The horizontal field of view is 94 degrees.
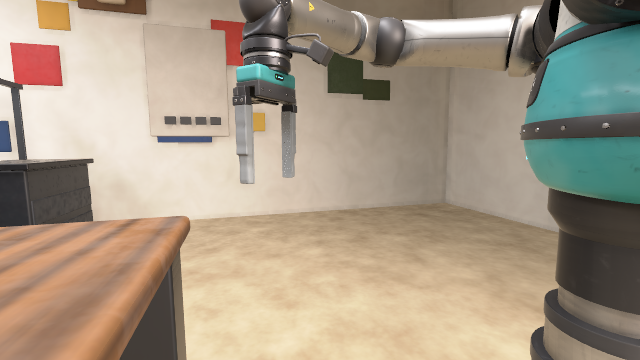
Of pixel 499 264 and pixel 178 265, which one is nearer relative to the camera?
pixel 178 265

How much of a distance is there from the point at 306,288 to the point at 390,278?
621 millimetres

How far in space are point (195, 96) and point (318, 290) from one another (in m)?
3.014

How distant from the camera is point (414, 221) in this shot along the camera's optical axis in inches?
150.69

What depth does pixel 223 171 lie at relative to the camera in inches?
160.00

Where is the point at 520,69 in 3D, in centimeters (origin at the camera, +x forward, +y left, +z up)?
(46.6, -31.1, 17.1)

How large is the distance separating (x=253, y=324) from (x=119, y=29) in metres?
3.815

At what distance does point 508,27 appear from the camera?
1.497 feet

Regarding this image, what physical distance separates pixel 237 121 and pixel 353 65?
14.259 ft

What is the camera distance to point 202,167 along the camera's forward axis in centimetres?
398.7

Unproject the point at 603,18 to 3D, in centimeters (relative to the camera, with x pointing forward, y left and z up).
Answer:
(24.2, -22.8, 13.0)

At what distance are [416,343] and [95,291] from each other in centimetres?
156.6

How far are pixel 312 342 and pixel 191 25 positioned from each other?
3.914 metres

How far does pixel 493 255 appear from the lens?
2.622m

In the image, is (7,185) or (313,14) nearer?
(313,14)

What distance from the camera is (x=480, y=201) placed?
4.340 metres

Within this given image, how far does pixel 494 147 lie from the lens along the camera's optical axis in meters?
4.071

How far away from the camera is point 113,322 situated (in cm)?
18.5

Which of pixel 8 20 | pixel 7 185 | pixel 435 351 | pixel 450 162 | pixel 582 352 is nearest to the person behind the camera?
pixel 582 352

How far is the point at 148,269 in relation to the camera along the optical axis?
26.2 cm

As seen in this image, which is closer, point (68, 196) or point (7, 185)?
point (7, 185)

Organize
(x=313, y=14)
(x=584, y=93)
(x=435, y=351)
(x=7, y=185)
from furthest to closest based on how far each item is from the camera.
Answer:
(x=7, y=185)
(x=435, y=351)
(x=313, y=14)
(x=584, y=93)

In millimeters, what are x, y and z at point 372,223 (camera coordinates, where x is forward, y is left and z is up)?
(3745, -654, -542)
